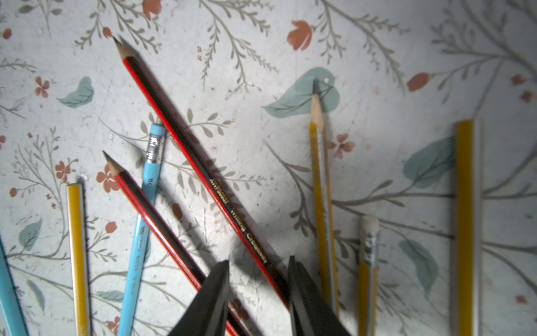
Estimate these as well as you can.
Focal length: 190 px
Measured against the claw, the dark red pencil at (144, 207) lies left.
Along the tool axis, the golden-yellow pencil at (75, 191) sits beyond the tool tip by 3.2 cm.
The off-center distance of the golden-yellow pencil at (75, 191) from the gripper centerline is 11.4 cm left.
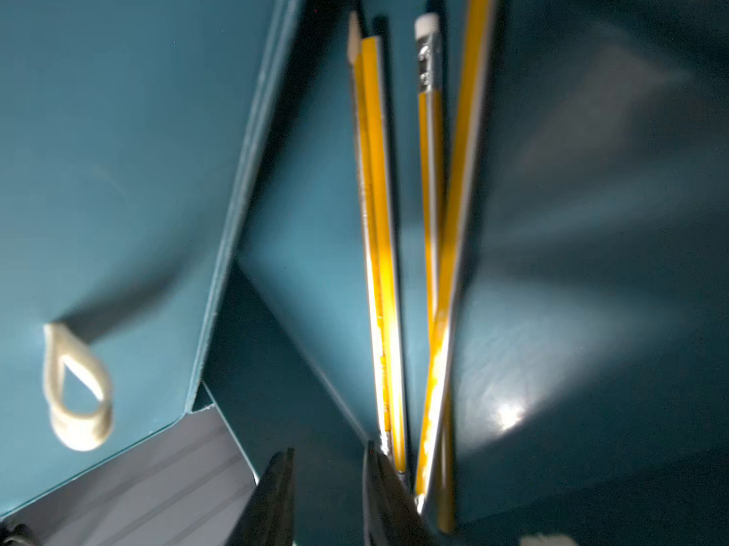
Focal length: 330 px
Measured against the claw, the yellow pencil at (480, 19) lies right.
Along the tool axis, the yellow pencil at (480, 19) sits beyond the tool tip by 3.9 cm.
